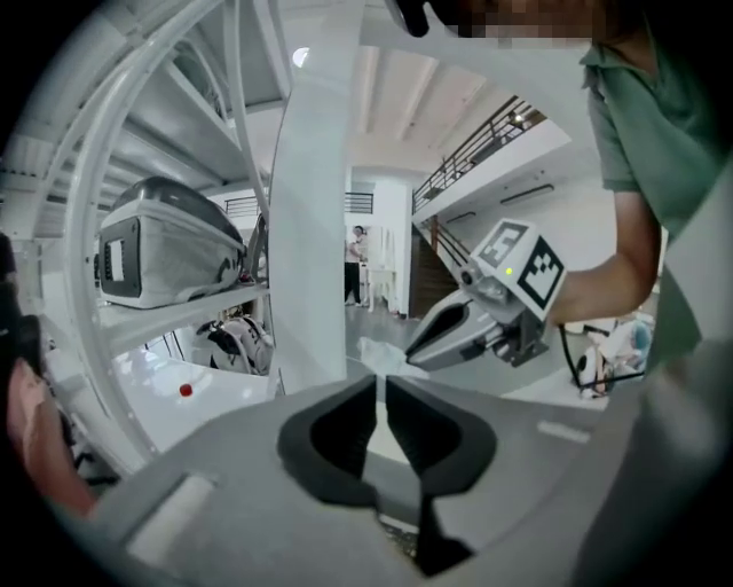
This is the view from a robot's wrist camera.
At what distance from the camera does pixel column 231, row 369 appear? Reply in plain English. From the viewpoint of this photo, pixel column 231, row 369 is 805 mm away.
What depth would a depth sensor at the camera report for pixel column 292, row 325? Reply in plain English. The depth of pixel column 292, row 325 is 502 mm.
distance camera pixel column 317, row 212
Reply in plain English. From the viewpoint of this photo, pixel column 317, row 212 is 469 mm away.
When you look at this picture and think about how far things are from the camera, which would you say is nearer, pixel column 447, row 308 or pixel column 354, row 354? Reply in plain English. Of pixel column 447, row 308 and pixel column 354, row 354, the shallower in depth is pixel column 447, row 308.
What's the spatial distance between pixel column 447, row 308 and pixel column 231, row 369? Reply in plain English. The distance from pixel column 447, row 308 to pixel column 231, row 369 is 1189 mm.
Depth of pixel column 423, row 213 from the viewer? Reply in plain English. The photo places pixel column 423, row 213 at a depth of 5594 mm.
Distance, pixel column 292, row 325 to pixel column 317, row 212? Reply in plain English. The direct distance between pixel column 292, row 325 and pixel column 317, row 212 works out to 349 mm.
